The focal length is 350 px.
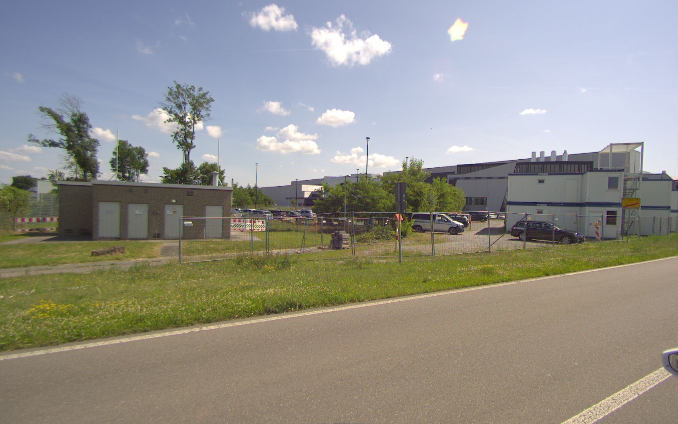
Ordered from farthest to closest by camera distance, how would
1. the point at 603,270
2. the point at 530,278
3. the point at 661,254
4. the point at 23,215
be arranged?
1. the point at 23,215
2. the point at 661,254
3. the point at 603,270
4. the point at 530,278

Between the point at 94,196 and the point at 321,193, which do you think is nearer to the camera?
the point at 94,196

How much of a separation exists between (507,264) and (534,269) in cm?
65

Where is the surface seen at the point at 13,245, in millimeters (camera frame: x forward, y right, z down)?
(16697, -15778, 1429)

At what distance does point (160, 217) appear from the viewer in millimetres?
21355

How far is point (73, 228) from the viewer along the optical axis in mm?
22230

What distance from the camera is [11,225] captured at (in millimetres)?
22649

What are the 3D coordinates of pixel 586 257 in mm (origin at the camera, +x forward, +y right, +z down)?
(11177, 7886, 1322)

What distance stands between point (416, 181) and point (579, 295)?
107 ft

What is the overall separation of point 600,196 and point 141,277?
111ft

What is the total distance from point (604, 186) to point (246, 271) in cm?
3161

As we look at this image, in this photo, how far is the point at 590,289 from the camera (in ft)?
23.6

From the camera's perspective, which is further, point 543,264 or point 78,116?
point 78,116

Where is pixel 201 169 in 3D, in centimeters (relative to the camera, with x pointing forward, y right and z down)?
(7081, -2851, -888)

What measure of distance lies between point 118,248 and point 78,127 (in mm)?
55984

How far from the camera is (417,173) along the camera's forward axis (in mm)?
41264

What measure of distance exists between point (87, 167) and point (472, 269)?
69.9 meters

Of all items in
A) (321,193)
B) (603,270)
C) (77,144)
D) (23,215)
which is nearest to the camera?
(603,270)

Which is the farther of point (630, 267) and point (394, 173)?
point (394, 173)

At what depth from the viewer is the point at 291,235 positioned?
81.2 ft

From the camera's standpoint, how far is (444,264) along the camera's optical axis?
31.1ft

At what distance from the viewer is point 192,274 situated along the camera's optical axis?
9.13 metres

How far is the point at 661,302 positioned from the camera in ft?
20.1
